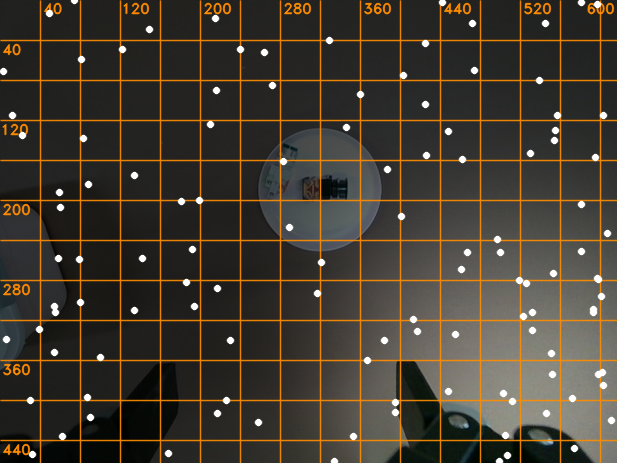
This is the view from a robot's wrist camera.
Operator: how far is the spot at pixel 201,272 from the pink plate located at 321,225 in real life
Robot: 21.2 cm
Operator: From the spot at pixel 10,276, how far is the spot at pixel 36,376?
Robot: 28.0 cm
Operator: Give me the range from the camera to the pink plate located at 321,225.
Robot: 58.5 cm
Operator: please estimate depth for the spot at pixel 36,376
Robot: 65.5 cm
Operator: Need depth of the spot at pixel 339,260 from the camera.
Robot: 59.9 cm
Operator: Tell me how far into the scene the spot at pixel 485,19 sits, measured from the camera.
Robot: 52.2 cm
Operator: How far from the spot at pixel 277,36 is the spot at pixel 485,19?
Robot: 29.6 cm
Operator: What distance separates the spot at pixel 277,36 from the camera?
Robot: 53.4 cm
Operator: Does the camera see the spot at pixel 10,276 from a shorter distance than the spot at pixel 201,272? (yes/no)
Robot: yes
